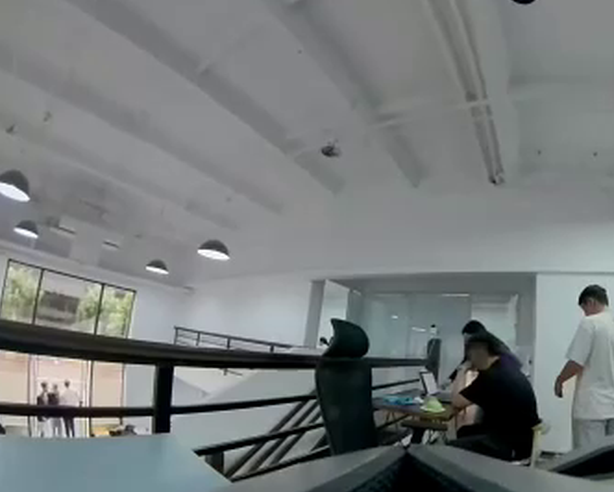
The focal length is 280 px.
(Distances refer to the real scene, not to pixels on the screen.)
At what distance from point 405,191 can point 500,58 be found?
2.480 metres

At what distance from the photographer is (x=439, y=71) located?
93.30 inches

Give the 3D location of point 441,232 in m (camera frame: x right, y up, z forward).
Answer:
(1.770, 0.246, 3.530)

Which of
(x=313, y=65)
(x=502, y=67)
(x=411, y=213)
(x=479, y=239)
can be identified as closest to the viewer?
(x=502, y=67)

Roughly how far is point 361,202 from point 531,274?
9.375ft

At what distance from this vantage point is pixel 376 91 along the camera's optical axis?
9.563 feet

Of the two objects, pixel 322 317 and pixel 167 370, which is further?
pixel 322 317

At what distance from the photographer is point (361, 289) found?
5.179 meters

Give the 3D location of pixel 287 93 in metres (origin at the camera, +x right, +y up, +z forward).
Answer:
(-0.296, 1.775, 3.331)

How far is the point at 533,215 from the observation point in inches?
107.52

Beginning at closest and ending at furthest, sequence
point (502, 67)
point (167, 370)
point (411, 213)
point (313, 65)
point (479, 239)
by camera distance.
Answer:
point (167, 370) < point (502, 67) < point (313, 65) < point (479, 239) < point (411, 213)

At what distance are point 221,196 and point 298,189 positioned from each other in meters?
1.475

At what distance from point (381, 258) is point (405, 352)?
1824 mm

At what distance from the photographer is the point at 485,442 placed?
115.0cm

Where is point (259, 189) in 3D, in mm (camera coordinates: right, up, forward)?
(-844, 1000, 5296)

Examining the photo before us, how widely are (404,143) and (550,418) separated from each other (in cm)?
379.4

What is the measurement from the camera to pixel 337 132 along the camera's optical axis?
145.85 inches

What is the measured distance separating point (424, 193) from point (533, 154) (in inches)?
63.70

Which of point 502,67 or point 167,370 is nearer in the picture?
point 167,370

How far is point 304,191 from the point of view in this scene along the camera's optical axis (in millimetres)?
5070

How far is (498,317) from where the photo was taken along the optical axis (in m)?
3.463

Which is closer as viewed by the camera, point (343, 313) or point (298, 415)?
point (298, 415)

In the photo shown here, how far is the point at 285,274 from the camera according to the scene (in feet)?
17.377
